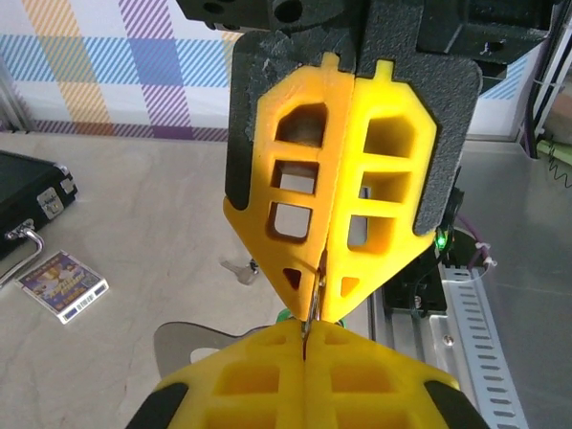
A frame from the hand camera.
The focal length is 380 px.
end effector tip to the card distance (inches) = 17.3
